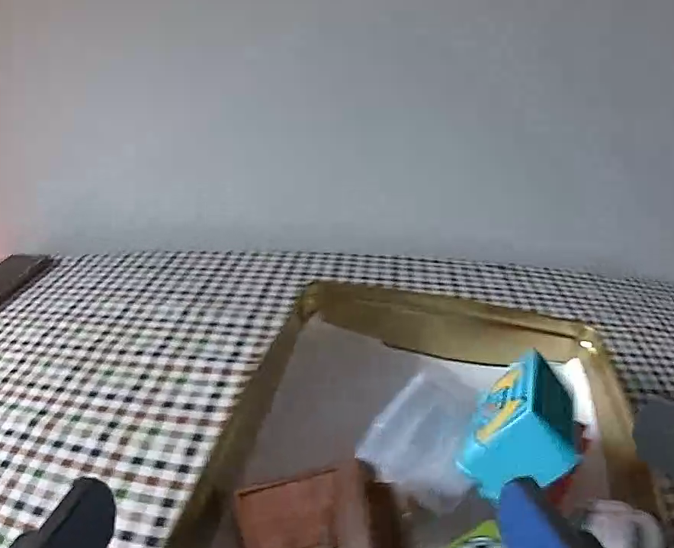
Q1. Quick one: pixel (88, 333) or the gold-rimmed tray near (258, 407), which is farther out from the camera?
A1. Pixel (88, 333), by depth.

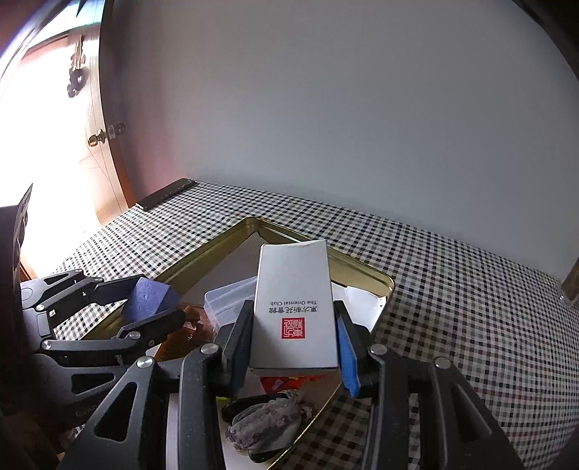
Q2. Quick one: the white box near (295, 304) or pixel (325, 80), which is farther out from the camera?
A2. Pixel (325, 80), by depth.

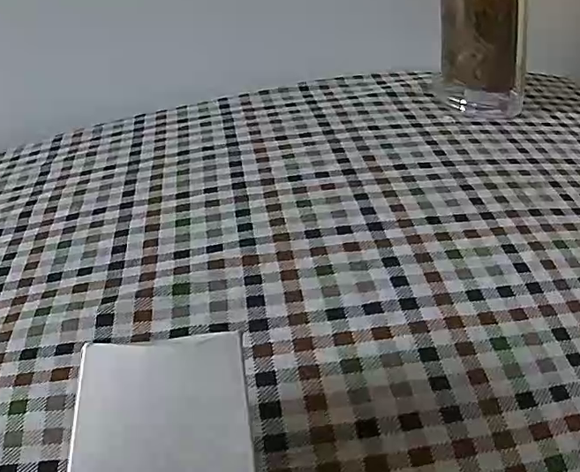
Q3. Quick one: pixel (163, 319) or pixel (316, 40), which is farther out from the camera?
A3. Pixel (316, 40), by depth.

